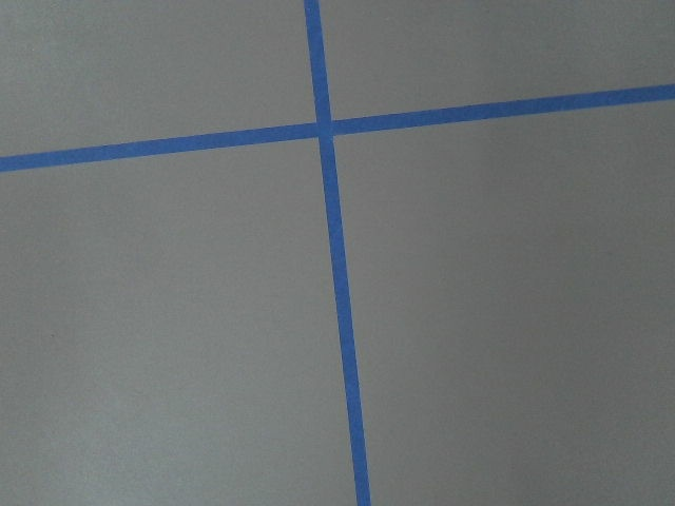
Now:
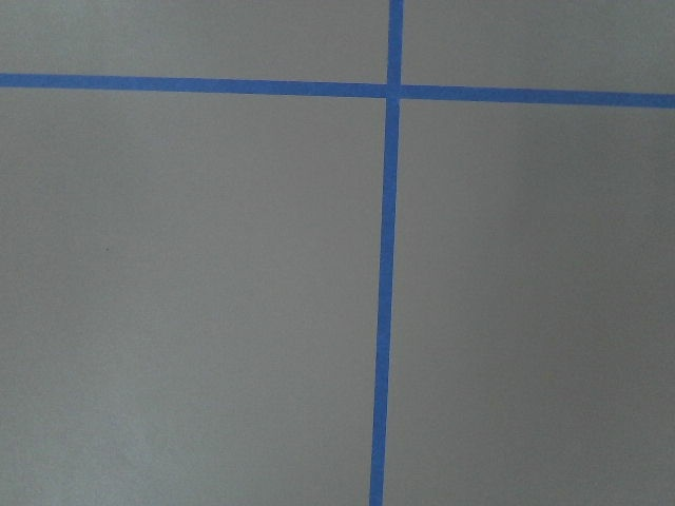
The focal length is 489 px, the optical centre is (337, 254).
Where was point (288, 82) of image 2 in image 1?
[212, 135]
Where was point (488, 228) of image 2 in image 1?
[447, 259]
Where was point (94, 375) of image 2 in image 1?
[61, 465]
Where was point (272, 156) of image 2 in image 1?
[208, 215]
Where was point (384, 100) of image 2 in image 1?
[316, 139]
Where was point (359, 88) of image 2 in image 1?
[288, 130]
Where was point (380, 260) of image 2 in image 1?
[337, 308]
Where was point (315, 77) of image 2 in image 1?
[240, 125]
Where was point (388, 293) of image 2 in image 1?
[351, 341]
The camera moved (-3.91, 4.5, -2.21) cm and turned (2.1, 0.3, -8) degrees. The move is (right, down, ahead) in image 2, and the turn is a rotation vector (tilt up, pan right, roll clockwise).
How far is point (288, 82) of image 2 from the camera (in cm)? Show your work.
In image 1: (212, 135)
Lens distortion: small
With the camera's turn undone = (212, 135) rotated by (-2.1, -0.3, 8) degrees = (227, 137)
Shift in x = 227 - 288 = -61 px
Pixels from centre = 227 - 337 = -110 px
Depth = (focal length * move right - pixels from centre * move ahead) / shift = (489 * (-3.91) - (-110) * (-2.21)) / (-61) = (-1911.99 - 243.1) / (-61) = -2155.09 / (-61) = 35.3 cm
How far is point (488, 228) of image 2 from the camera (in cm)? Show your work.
In image 1: (447, 259)
Lens distortion: small
With the camera's turn undone = (447, 259) rotated by (-2.1, -0.3, 8) degrees = (441, 292)
Shift in y = 292 - 228 = 64 px
Pixels from centre = 292 - 254 = 38 px
Depth = (focal length * move down - pixels from centre * move ahead) / shift = (489 * 4.5 - 38 * (-2.21)) / 64 = (2200.5 - (-83.98)) / 64 = 2284.48 / 64 = 35.7 cm
